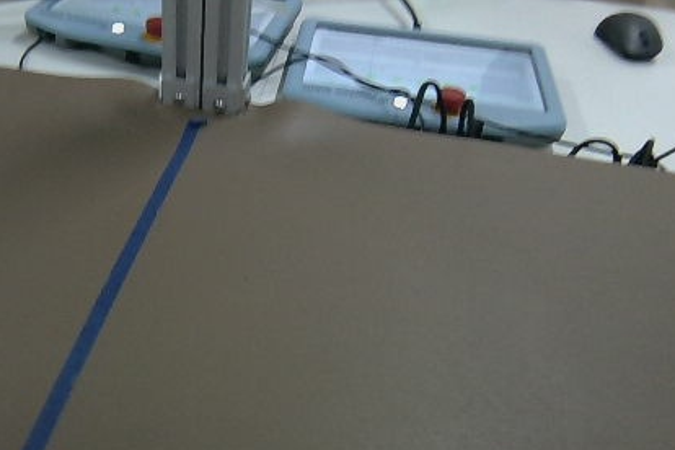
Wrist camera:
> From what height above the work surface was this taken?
The camera is at 11.6 inches.
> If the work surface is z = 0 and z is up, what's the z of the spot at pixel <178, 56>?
Its height is 1.9 inches.
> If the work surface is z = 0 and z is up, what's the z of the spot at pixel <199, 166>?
It's 0.0 inches up.
